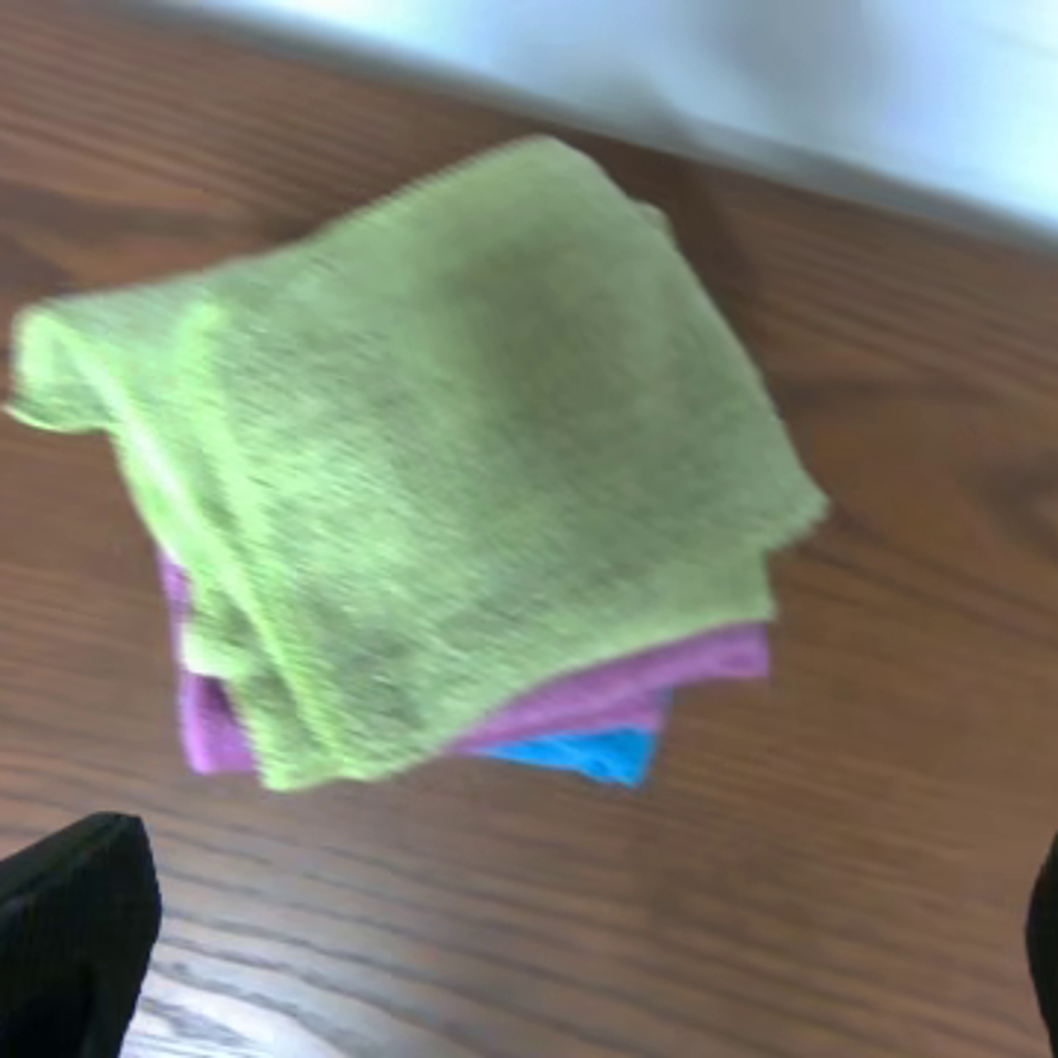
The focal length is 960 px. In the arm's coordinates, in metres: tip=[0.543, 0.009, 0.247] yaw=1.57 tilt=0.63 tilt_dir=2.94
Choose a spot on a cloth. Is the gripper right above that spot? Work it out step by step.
Cloth: at (465, 474)
Going straight down, the gripper lands at: (490, 746)
Gap right in the image ~ -0.010 m
Gap up in the image ~ 0.067 m
Image right, in the arm's axes = (cos(yaw), sin(yaw)) = (cos(1.57), sin(1.57)) = (0.001, 1.000)
Image up, in the arm's axes = (-sin(yaw), cos(yaw)) = (-1.000, 0.001)
Move = gap right * image right + gap up * image up = -0.010 * (0.001, 1.000) + 0.067 * (-1.000, 0.001) = (-0.067, -0.010) m
New position = tip + move = (0.543, 0.009) + (-0.067, -0.010) = (0.476, -0.001) m
Distance to move = sqrt((-0.067)**2 + (-0.010)**2) = 0.068 m
Lined up (within 0.02 m)? 0.068 >= 0.02, so no
